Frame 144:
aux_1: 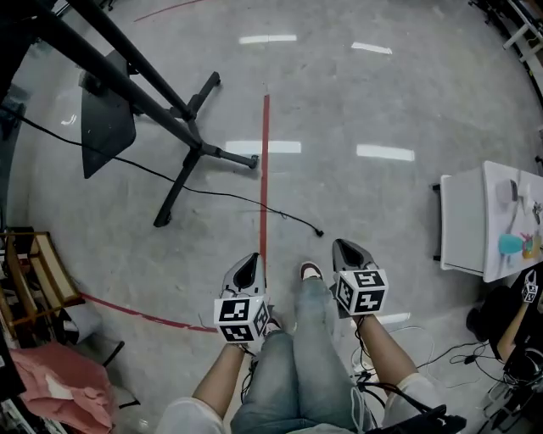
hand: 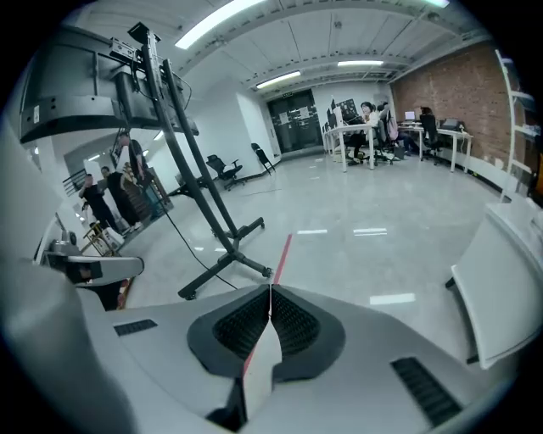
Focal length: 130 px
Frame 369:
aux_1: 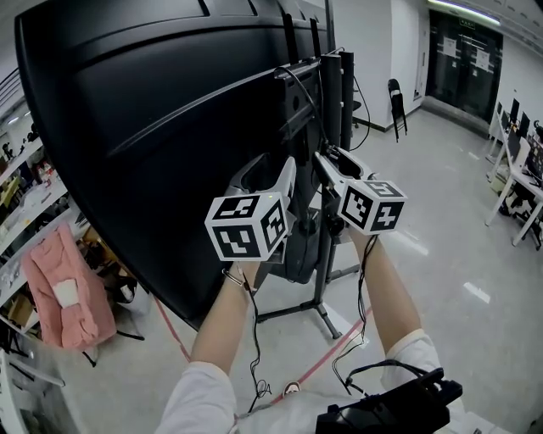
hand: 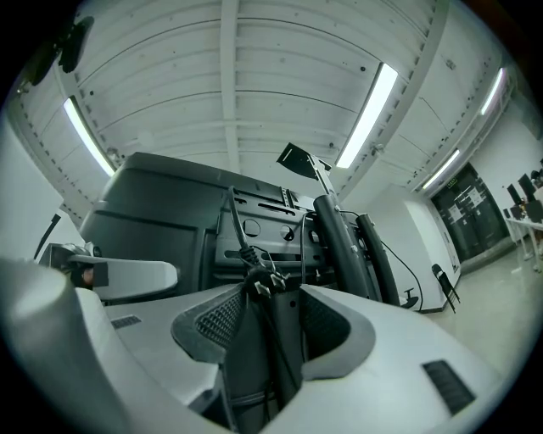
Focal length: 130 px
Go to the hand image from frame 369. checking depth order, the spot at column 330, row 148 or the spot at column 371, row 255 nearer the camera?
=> The spot at column 371, row 255.
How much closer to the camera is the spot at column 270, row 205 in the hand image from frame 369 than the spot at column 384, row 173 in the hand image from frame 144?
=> 134 cm.
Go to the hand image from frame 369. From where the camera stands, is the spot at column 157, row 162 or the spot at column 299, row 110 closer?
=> The spot at column 157, row 162.
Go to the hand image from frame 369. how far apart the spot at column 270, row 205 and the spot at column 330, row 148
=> Approx. 183 cm.
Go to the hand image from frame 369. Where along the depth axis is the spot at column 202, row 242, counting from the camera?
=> Approx. 23 cm.
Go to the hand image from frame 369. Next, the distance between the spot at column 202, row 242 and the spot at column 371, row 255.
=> Approx. 45 cm.
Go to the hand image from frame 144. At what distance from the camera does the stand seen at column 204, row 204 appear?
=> Approx. 63 cm.
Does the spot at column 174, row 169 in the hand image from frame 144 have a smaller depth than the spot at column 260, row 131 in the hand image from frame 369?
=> No.
